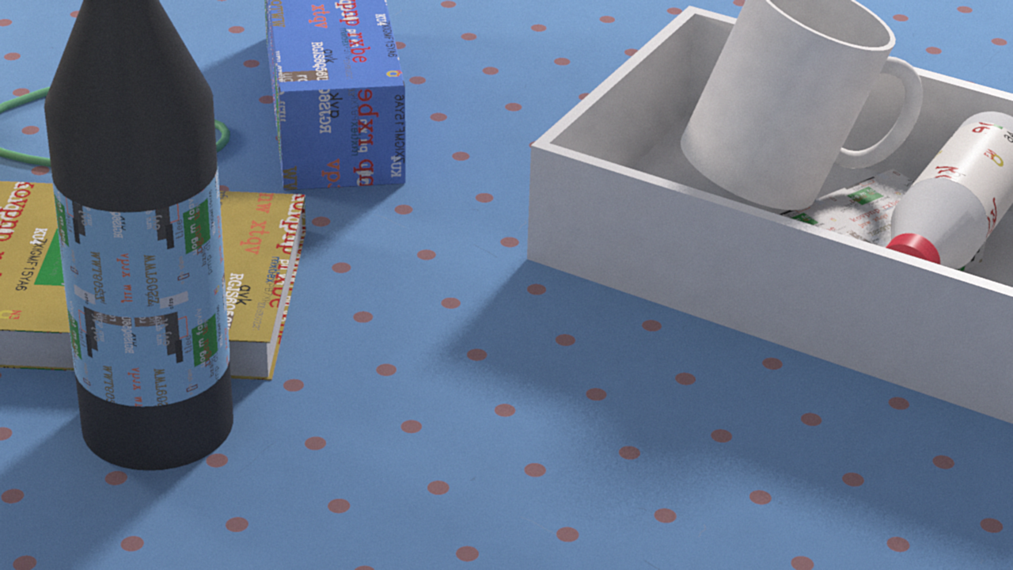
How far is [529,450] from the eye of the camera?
1.034 m

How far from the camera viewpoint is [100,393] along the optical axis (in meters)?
0.994

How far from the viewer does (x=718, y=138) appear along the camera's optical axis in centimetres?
114.7

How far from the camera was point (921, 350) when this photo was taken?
3.504ft

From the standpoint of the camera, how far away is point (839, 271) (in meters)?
1.070

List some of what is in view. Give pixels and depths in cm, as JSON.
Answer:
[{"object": "box", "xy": [336, 93], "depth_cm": 119.7}, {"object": "mug", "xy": [794, 99], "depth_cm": 112.0}]

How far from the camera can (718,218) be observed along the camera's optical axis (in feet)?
3.587

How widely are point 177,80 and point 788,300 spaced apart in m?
0.360

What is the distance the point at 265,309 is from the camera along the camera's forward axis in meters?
1.086

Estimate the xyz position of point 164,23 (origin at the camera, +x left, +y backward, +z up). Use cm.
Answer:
(15.1, -91.3, 11.6)

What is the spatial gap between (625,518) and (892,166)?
0.364 m

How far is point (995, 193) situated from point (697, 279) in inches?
6.66

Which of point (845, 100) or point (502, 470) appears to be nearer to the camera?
point (502, 470)

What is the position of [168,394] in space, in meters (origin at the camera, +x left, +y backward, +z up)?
(0.162, -0.990, -0.053)

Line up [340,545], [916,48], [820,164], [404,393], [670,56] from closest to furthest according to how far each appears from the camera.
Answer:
[340,545] < [404,393] < [820,164] < [670,56] < [916,48]

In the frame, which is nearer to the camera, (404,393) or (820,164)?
(404,393)

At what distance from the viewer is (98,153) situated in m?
0.912

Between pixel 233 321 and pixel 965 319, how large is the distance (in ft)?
1.231
